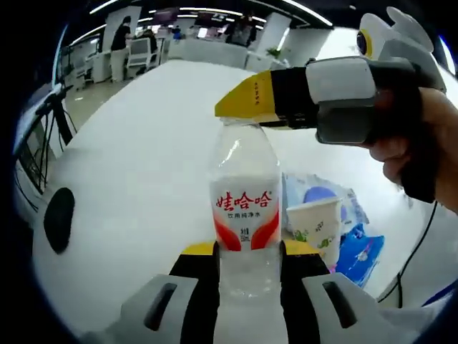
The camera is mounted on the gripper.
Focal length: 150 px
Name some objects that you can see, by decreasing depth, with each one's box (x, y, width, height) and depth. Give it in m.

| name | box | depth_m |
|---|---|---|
| green potted plant | [266, 47, 15, 12] | 2.506 |
| light blue plastic package | [283, 173, 86, 61] | 0.252 |
| white paper cup | [286, 197, 55, 71] | 0.143 |

